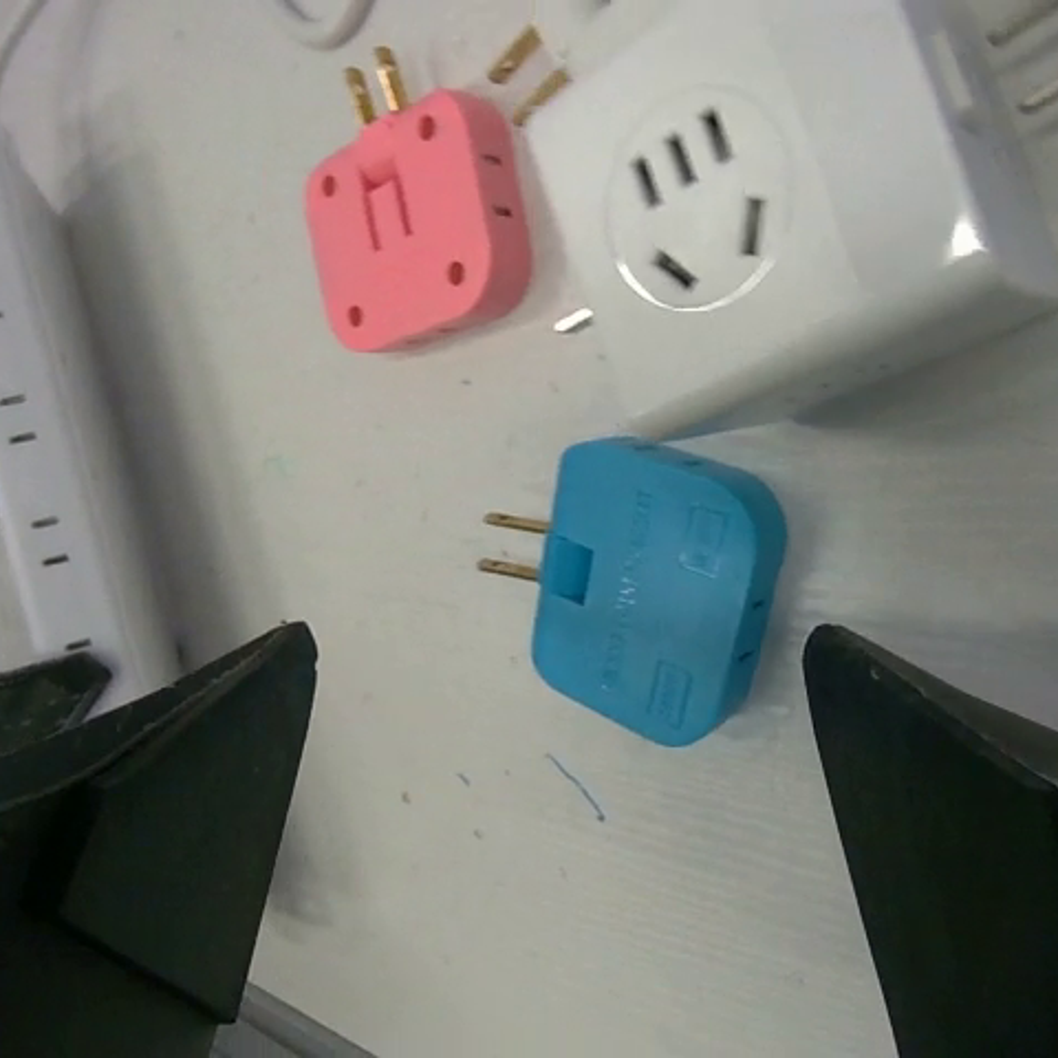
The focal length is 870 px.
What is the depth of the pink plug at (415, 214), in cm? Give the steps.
Actual size ≈ 7.4 cm
Opposite edges: (385, 50), (438, 334)
Apparent size = √((438 − 385)² + (334 − 50)²) = 289 px
Depth = focal length × actual size ÷ apparent size = 870 × 7.4 ÷ 289 = 22.3 cm
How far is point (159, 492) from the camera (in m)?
0.348
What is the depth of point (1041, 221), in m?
0.144
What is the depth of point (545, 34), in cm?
20.0
